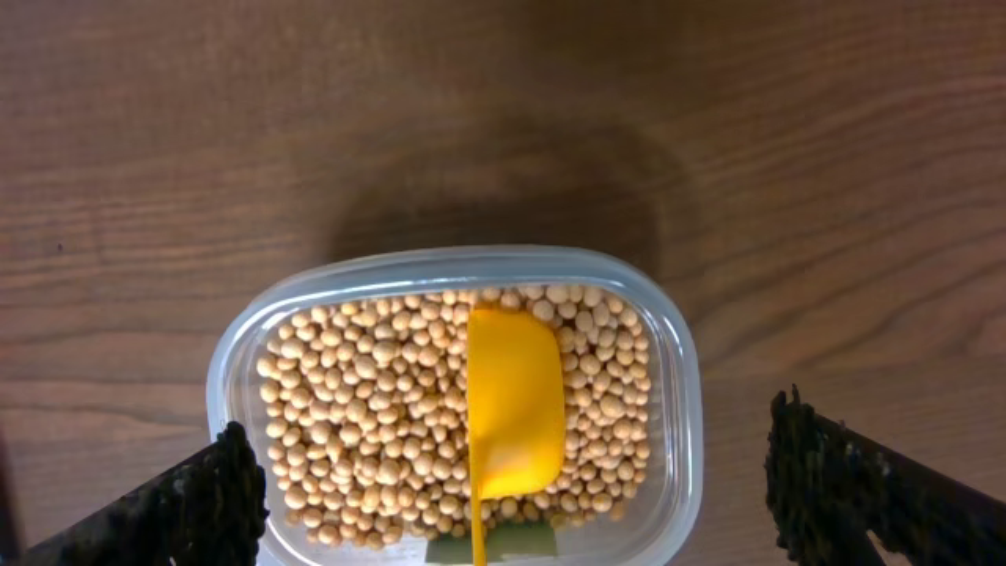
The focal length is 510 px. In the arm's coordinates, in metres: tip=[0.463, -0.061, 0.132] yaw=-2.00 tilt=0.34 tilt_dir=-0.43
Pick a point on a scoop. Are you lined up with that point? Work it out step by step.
Scoop: at (514, 368)
Where the gripper would land: (498, 369)
Gap right in the picture ≈ 0.005 m
Gap up in the picture ≈ 0.000 m
Picture right, in the arm's axes = (cos(yaw), sin(yaw)) = (cos(-2.00), sin(-2.00)) = (-0.416, -0.909)
Picture up, in the arm's axes = (-sin(yaw), cos(yaw)) = (0.909, -0.416)
Move = gap right * picture right + gap up * picture up = 0.005 * (-0.416, -0.909) + 0.000 * (0.909, -0.416) = (-0.002, -0.005) m
Target = tip + move = (0.463, -0.061) + (-0.002, -0.005) = (0.461, -0.066) m
Length of the move = sqrt((-0.002)^2 + (-0.005)^2) = 0.005 m
Lined up (within 0.02 m)? 0.005 < 0.02, so yes
